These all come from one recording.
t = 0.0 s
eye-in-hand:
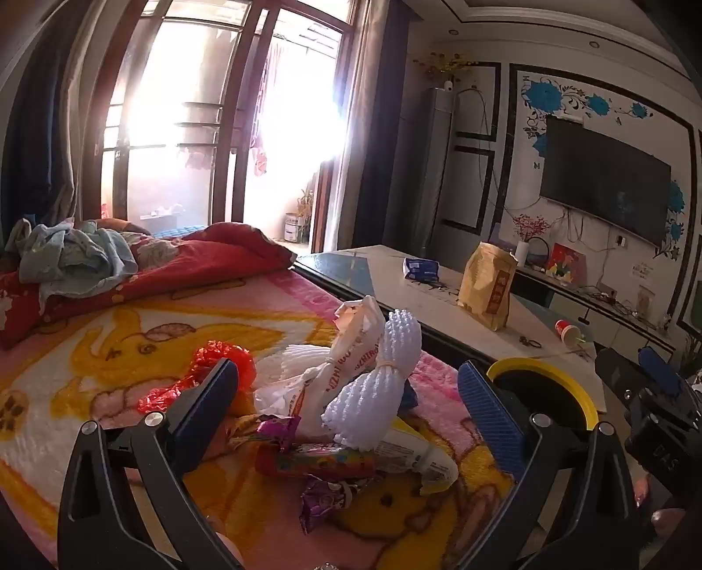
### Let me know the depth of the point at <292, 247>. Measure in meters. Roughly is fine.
~2.9 m

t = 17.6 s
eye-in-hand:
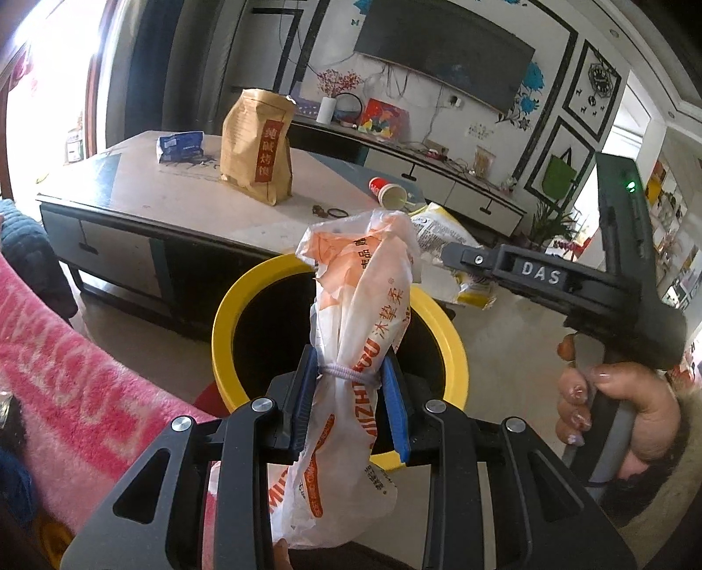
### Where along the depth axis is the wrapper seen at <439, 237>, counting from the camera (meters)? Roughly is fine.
~0.2 m

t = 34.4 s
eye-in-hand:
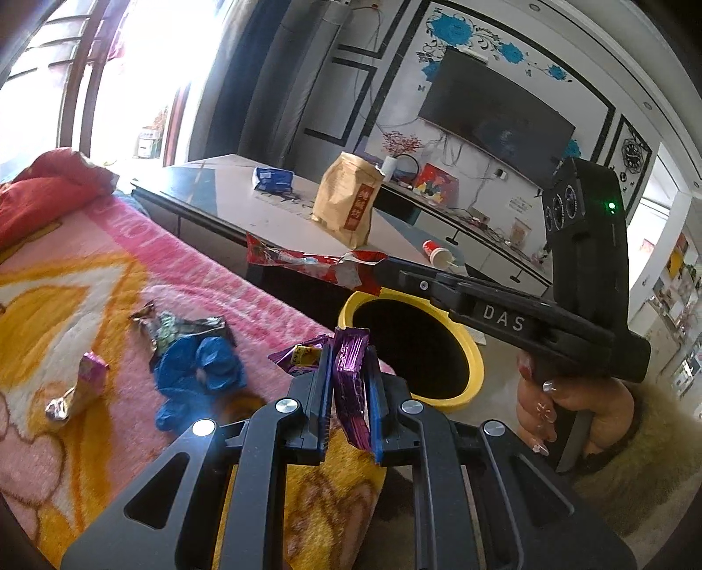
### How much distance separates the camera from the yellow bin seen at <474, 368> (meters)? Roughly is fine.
~0.4 m

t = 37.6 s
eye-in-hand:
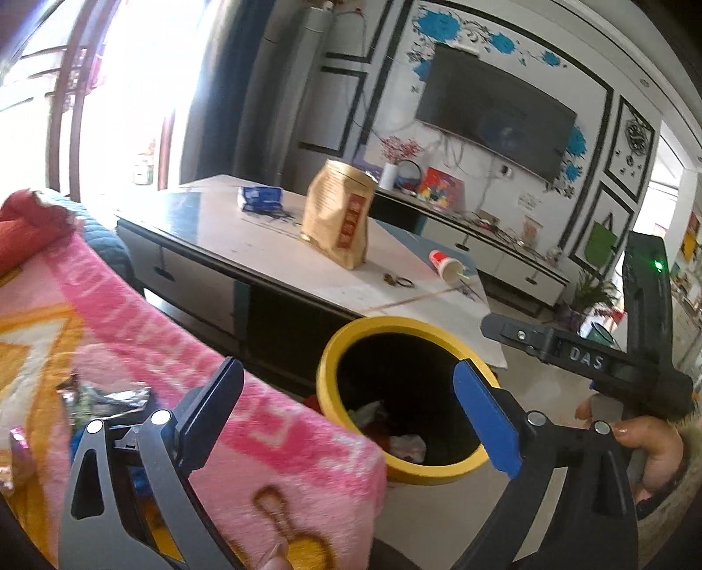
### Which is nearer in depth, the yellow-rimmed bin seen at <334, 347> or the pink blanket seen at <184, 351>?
the pink blanket

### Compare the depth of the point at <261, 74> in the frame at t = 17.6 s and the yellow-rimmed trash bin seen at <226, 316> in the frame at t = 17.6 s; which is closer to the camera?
the yellow-rimmed trash bin seen at <226, 316> in the frame at t = 17.6 s

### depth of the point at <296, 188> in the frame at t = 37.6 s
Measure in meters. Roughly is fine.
~2.3 m

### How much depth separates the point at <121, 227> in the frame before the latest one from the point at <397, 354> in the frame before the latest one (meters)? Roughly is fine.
~0.3 m

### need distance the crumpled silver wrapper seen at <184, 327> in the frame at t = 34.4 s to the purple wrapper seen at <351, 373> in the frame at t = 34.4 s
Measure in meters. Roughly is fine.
~0.2 m

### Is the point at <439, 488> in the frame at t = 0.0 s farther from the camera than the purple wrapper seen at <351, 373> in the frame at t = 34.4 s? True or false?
true

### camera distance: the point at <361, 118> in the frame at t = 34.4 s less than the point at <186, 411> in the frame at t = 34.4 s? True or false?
false

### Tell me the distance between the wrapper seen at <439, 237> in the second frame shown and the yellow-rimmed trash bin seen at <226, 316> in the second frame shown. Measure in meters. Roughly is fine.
~0.2 m

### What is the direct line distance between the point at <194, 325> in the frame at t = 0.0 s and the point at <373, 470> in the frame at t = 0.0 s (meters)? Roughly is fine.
~0.3 m

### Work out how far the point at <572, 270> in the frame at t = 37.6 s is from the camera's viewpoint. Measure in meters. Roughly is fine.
~1.8 m

